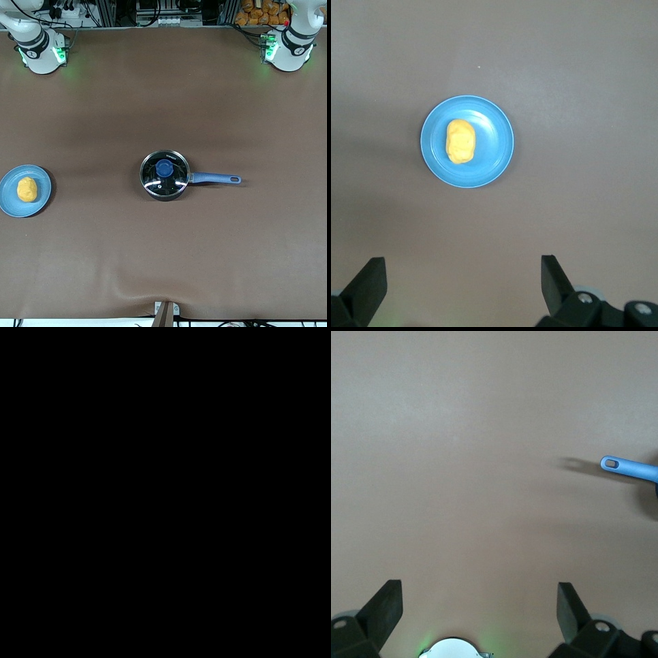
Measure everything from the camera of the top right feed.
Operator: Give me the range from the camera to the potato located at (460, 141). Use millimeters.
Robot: 517
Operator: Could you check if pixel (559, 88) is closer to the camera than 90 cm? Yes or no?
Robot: yes
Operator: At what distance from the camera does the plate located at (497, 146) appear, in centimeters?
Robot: 57.0
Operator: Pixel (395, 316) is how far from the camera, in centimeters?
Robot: 65.8
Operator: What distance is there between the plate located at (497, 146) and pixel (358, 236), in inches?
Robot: 15.5
